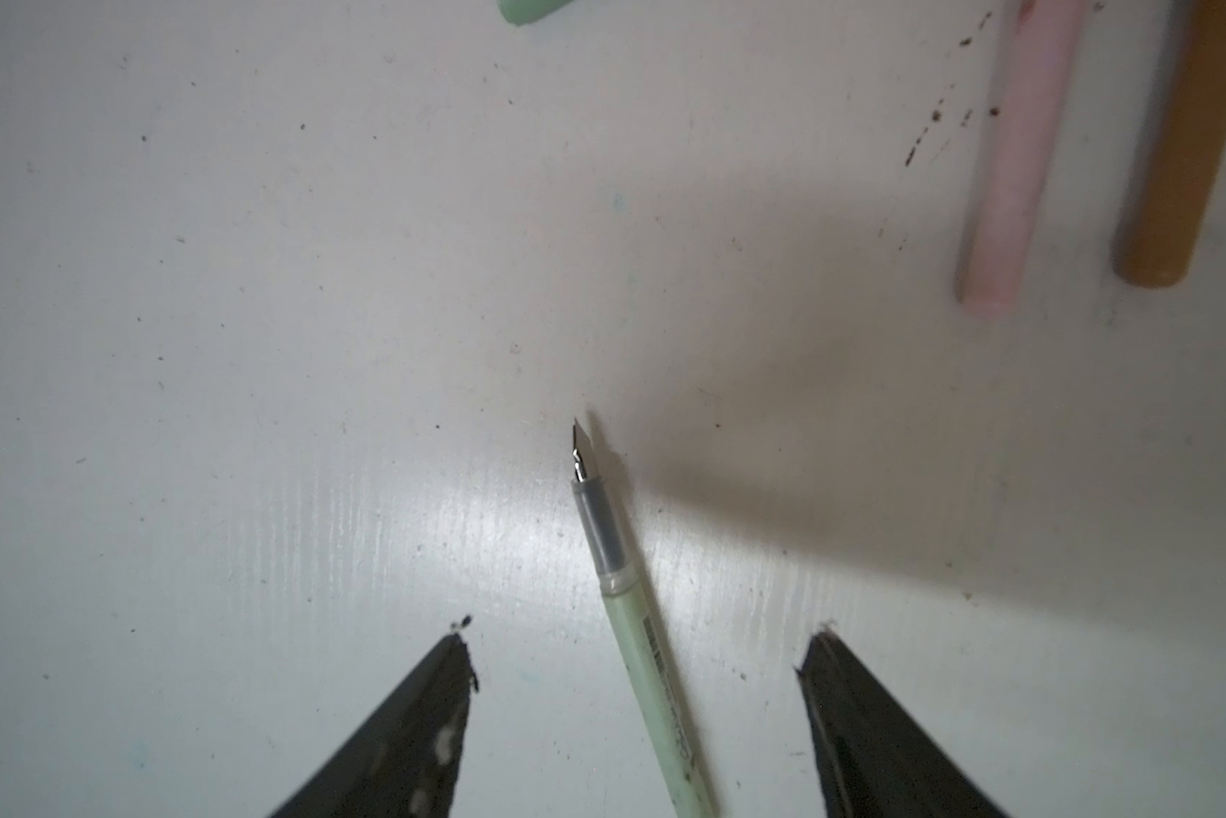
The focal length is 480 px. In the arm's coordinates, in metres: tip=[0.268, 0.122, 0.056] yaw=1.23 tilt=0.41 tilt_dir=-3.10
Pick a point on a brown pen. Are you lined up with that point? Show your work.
Brown pen: pixel (1190, 134)
Where the gripper would land: (657, 557)
Offset right in the picture ~ 0.114 m
Offset up in the picture ~ 0.100 m
Picture right, in the arm's axes = (cos(yaw), sin(yaw)) = (cos(1.23), sin(1.23)) = (0.334, 0.942)
Picture up, in the arm's axes = (-sin(yaw), cos(yaw)) = (-0.942, 0.334)
Move = offset right * picture right + offset up * picture up = 0.114 * (0.334, 0.942) + 0.100 * (-0.942, 0.334) = (-0.056, 0.141) m
Goal = tip + move = (0.268, 0.122) + (-0.056, 0.141) = (0.212, 0.263) m
Length of the move = sqrt((-0.056)**2 + 0.141**2) = 0.152 m
Lined up (within 0.02 m)? 0.152 >= 0.02, so no
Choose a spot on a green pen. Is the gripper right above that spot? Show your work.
Green pen: pixel (664, 708)
Where the gripper would land: (657, 557)
Offset right in the picture ~ 0.002 m
Offset up in the picture ~ -0.042 m
Picture right, in the arm's axes = (cos(yaw), sin(yaw)) = (cos(1.23), sin(1.23)) = (0.334, 0.942)
Picture up, in the arm's axes = (-sin(yaw), cos(yaw)) = (-0.942, 0.334)
Move = offset right * picture right + offset up * picture up = 0.002 * (0.334, 0.942) + (-0.042) * (-0.942, 0.334) = (0.040, -0.012) m
Goal = tip + move = (0.268, 0.122) + (0.040, -0.012) = (0.308, 0.110) m
Length of the move = sqrt(0.040**2 + (-0.012)**2) = 0.042 m
Lined up (within 0.02 m)? 0.042 >= 0.02, so no
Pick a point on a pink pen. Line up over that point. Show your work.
Pink pen: pixel (1011, 157)
Where the gripper would land: (657, 557)
Offset right in the picture ~ 0.083 m
Offset up in the picture ~ 0.100 m
Picture right, in the arm's axes = (cos(yaw), sin(yaw)) = (cos(1.23), sin(1.23)) = (0.334, 0.942)
Picture up, in the arm's axes = (-sin(yaw), cos(yaw)) = (-0.942, 0.334)
Move = offset right * picture right + offset up * picture up = 0.083 * (0.334, 0.942) + 0.100 * (-0.942, 0.334) = (-0.066, 0.112) m
Goal = tip + move = (0.268, 0.122) + (-0.066, 0.112) = (0.202, 0.234) m
Length of the move = sqrt((-0.066)**2 + 0.112**2) = 0.130 m
Lined up already (within 0.02 m)? 0.130 >= 0.02, so no
